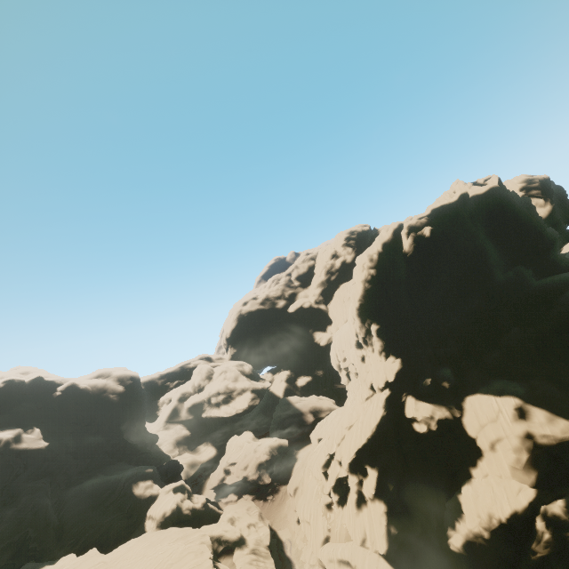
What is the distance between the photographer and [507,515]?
26.1 metres

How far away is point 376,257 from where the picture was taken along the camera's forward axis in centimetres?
4219

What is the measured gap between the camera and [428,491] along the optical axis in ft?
107

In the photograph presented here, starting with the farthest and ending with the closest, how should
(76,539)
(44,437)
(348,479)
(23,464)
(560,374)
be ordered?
(44,437) → (23,464) → (76,539) → (348,479) → (560,374)

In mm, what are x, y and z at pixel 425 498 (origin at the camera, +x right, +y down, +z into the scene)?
(15927, 24167, 32156)

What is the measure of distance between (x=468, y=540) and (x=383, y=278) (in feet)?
98.3

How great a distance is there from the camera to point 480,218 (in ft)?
147

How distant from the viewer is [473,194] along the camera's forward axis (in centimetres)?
4447

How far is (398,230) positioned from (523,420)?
26.8 metres

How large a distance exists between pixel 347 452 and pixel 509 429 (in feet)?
61.6

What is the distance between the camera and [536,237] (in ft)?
145

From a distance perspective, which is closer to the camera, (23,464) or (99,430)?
(23,464)

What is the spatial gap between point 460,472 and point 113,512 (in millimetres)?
52820

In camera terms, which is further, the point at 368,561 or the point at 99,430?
the point at 99,430

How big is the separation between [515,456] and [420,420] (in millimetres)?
9189

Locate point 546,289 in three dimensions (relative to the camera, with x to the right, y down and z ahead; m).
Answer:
(36.35, 0.68, 39.50)

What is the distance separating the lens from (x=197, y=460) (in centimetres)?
7862

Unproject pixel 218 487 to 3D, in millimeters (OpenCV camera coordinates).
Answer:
(-14558, 44651, 62531)

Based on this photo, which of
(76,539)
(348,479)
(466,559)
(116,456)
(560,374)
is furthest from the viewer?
(116,456)

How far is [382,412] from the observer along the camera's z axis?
122 ft

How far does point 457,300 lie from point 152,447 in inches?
2882

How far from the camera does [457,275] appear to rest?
40.0m

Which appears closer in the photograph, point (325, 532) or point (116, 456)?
point (325, 532)
